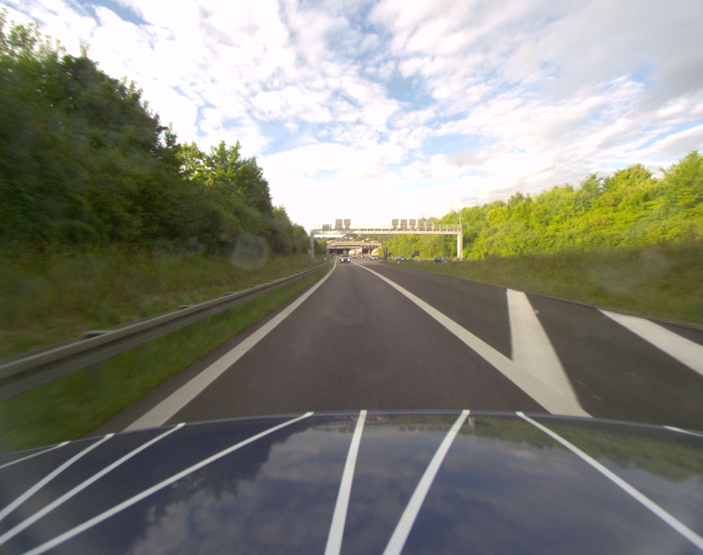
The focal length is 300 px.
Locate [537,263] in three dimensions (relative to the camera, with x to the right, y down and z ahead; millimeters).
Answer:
(9894, -747, 15666)

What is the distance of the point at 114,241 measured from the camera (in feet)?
38.9

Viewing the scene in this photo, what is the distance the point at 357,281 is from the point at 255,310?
32.7 feet

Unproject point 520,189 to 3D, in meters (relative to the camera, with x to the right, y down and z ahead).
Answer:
(39.40, -20.57, 67.79)

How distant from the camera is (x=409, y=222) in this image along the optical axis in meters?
61.7

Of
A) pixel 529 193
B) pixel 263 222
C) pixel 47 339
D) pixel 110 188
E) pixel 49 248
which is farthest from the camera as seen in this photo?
pixel 529 193

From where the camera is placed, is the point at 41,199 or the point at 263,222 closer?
the point at 41,199

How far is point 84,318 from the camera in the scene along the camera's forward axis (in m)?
7.01

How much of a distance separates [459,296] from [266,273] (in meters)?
14.3

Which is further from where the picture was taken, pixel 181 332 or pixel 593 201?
pixel 593 201

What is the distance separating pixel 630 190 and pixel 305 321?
5502cm

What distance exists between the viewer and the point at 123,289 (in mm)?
8318

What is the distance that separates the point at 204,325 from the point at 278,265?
69.6 ft

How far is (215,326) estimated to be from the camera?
724 cm

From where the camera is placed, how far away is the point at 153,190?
488 inches

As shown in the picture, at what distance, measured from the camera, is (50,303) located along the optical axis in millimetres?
6450

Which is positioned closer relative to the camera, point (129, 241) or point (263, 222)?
point (129, 241)

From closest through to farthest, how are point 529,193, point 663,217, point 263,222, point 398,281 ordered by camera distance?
point 398,281, point 263,222, point 663,217, point 529,193

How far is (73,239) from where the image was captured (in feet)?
31.4

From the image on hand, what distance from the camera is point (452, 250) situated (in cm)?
7055

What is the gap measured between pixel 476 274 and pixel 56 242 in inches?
686

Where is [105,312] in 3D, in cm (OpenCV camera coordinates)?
(-563, 79, 729)

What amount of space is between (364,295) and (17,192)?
1022 cm
